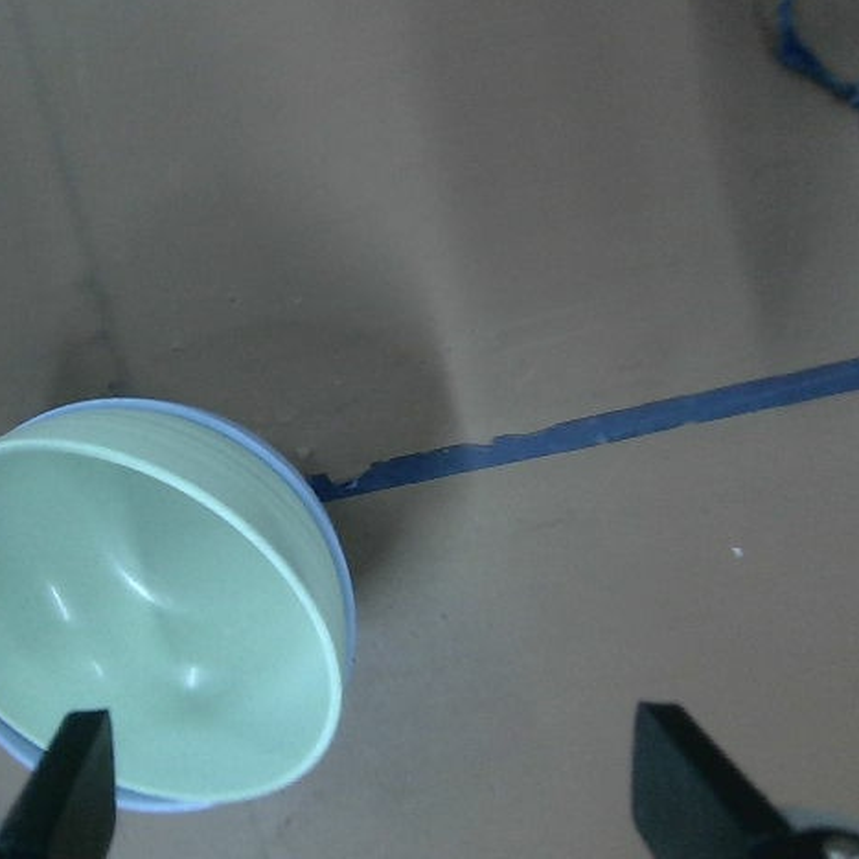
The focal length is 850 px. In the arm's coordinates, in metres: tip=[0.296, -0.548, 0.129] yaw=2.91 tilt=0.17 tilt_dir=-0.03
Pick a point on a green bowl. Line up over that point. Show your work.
Green bowl: pixel (124, 560)
Spot straight below the gripper: (409, 533)
Error right in the picture ~ -0.098 m
Error up in the picture ~ -0.007 m
Picture right, in the arm's axes = (cos(yaw), sin(yaw)) = (cos(2.91), sin(2.91)) = (-0.973, 0.230)
Picture up, in the arm's axes = (-sin(yaw), cos(yaw)) = (-0.230, -0.973)
Move = error right * picture right + error up * picture up = -0.098 * (-0.973, 0.230) + (-0.007) * (-0.230, -0.973) = (0.097, -0.016) m
Goal = tip + move = (0.296, -0.548) + (0.097, -0.016) = (0.393, -0.564) m
Distance to move = sqrt(0.097**2 + (-0.016)**2) = 0.098 m
Lined up to begin with (within 0.02 m)? 0.098 >= 0.02, so no
